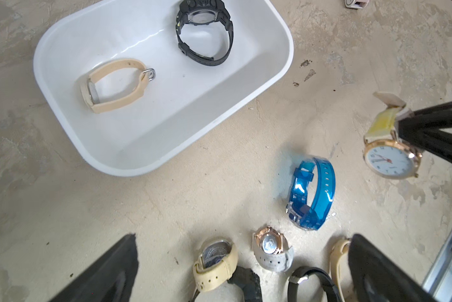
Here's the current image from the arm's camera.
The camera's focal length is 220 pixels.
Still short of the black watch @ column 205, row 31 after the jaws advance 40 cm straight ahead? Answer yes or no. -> no
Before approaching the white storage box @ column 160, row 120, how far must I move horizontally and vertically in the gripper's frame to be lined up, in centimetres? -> 10.1 to the left; 2.9 down
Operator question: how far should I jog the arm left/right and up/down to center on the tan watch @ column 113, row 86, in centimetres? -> 15.6 to the left; 0.6 up
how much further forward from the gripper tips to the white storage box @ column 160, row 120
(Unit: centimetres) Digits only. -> 17.1
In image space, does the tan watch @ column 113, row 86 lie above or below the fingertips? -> above
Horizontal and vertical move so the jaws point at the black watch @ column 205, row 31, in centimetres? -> 5.4 to the left; 5.7 up
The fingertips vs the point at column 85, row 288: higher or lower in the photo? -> higher
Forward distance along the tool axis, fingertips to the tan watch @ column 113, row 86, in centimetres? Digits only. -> 18.7
